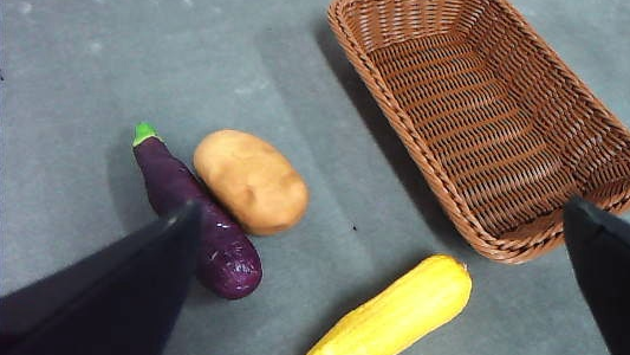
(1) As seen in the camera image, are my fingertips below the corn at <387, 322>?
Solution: no
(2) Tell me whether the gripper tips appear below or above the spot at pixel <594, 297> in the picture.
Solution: above
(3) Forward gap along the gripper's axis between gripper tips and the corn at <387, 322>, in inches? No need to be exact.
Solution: 6 inches
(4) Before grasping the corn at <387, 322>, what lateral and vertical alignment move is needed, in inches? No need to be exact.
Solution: 0 inches right, 7 inches down
